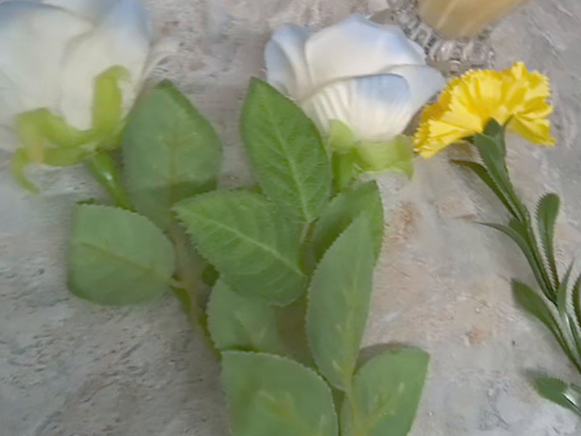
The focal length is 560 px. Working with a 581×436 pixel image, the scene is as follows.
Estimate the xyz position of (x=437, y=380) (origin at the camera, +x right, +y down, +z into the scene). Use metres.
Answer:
(0.065, 0.064, 0.245)

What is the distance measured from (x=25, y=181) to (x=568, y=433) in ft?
0.812

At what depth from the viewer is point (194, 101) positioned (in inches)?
10.77

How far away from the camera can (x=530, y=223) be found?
264mm

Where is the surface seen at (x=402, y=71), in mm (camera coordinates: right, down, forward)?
(48, -58, 229)

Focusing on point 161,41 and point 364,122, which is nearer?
point 364,122

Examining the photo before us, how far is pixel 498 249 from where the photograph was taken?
0.278m

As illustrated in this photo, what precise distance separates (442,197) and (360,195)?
6.3 centimetres

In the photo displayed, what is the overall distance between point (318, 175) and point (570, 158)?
177mm

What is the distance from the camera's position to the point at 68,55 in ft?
0.680

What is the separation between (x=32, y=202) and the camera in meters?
0.239

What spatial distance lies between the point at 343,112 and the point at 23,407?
144 mm

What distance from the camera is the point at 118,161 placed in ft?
0.780

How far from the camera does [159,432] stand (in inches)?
8.57

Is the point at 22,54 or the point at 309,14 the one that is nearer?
the point at 22,54

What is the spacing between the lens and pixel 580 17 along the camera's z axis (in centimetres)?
37.0

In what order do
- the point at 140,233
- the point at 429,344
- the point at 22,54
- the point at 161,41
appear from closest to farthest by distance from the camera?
the point at 22,54 → the point at 140,233 → the point at 429,344 → the point at 161,41

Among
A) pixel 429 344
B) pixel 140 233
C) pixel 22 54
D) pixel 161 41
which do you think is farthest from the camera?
pixel 161 41

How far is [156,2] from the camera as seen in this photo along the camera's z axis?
11.41 inches

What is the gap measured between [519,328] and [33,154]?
0.217 meters

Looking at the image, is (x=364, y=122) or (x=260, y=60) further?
(x=260, y=60)

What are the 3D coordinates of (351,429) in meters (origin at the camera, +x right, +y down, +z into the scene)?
(0.025, 0.073, 0.222)

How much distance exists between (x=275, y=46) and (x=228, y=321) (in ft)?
0.348
